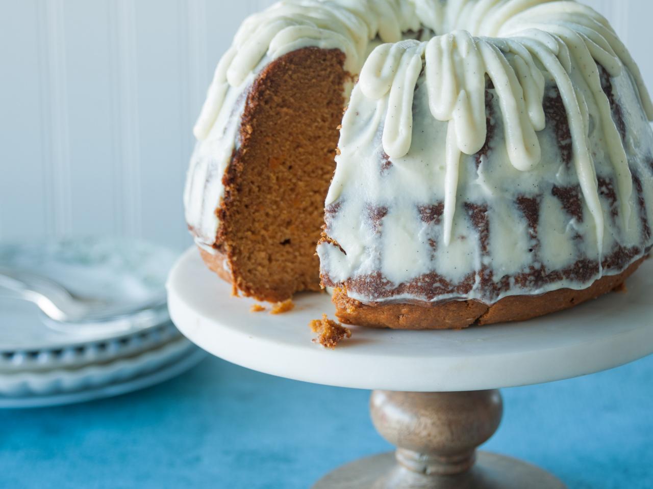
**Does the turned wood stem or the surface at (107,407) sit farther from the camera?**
surface at (107,407)

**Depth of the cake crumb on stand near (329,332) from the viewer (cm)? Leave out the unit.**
56.5

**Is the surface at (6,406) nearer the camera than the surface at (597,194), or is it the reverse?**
surface at (597,194)

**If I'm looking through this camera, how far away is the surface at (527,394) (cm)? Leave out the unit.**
84.3

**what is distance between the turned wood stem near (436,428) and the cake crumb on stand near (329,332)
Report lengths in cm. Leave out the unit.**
10.7

